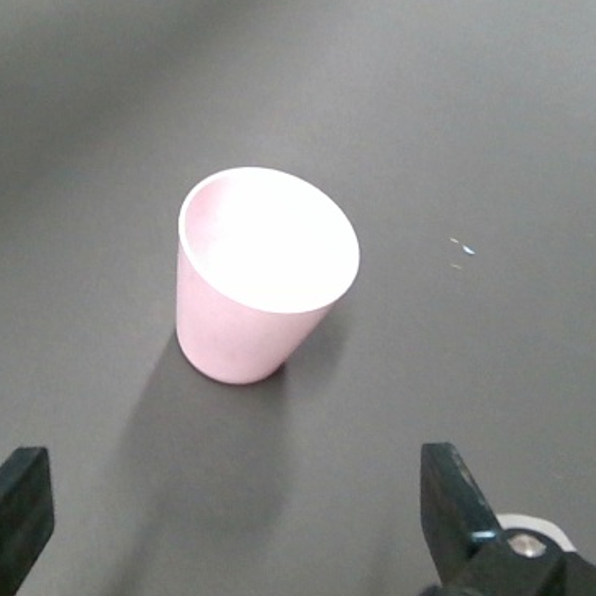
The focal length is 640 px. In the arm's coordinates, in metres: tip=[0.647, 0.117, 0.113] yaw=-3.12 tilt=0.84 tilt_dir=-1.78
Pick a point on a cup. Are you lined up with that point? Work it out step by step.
Cup: pixel (267, 248)
Where the gripper would land, going straight down: (187, 589)
Offset right in the image ≈ 0.022 m
Offset up in the image ≈ 0.140 m
Image right, in the arm's axes = (cos(yaw), sin(yaw)) = (cos(-3.12), sin(-3.12)) = (-1.000, -0.022)
Image up, in the arm's axes = (-sin(yaw), cos(yaw)) = (0.022, -1.000)
Move = offset right * image right + offset up * image up = 0.022 * (-1.000, -0.022) + 0.140 * (0.022, -1.000) = (-0.019, -0.140) m
Target = tip + move = (0.647, 0.117) + (-0.019, -0.140) = (0.628, -0.023) m
Distance to move = sqrt((-0.019)^2 + (-0.140)^2) = 0.141 m
Lined up (within 0.02 m)? 0.141 >= 0.02, so no
